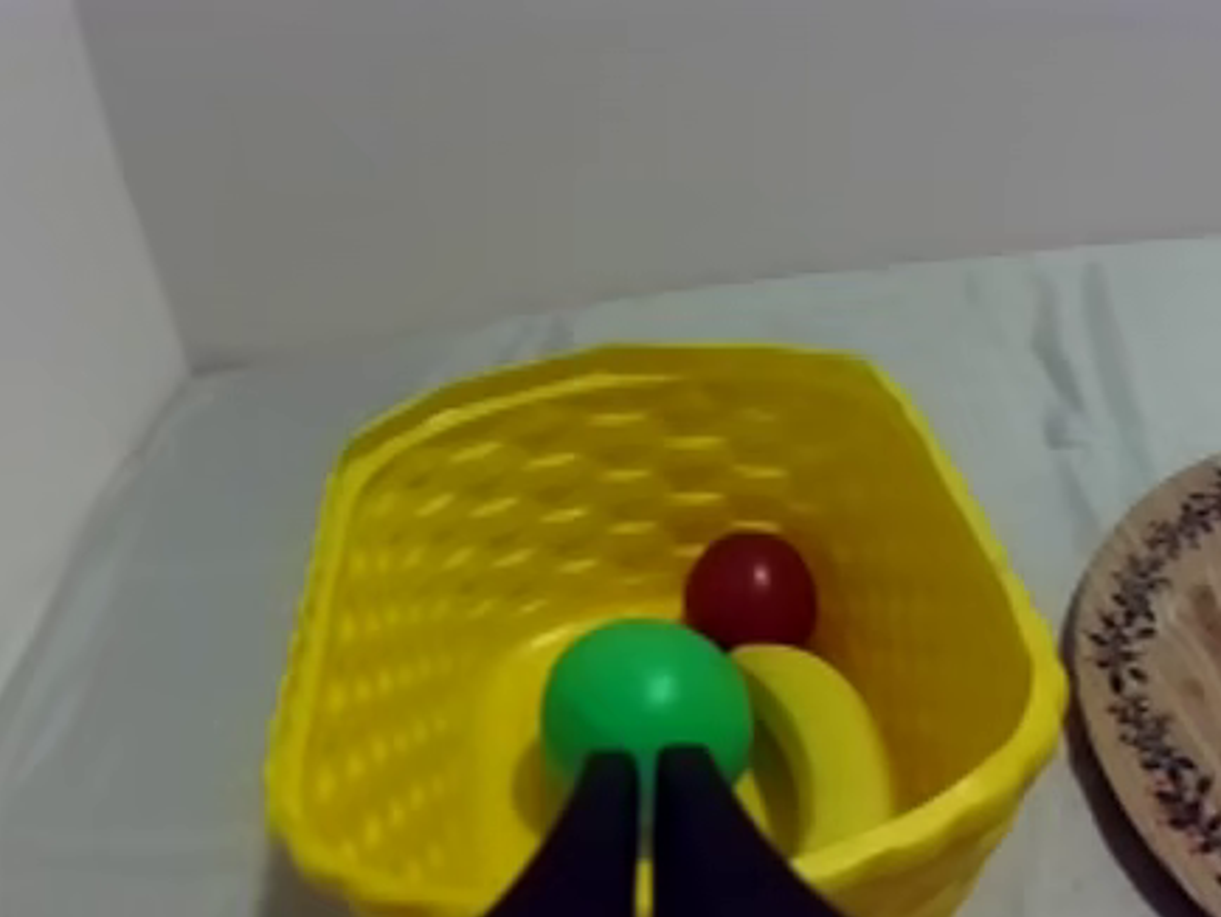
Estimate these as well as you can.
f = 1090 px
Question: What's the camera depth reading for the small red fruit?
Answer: It's 385mm away.

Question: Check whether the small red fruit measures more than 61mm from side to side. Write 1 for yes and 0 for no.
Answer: 0

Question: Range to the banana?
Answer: Roughly 327mm from the viewpoint.

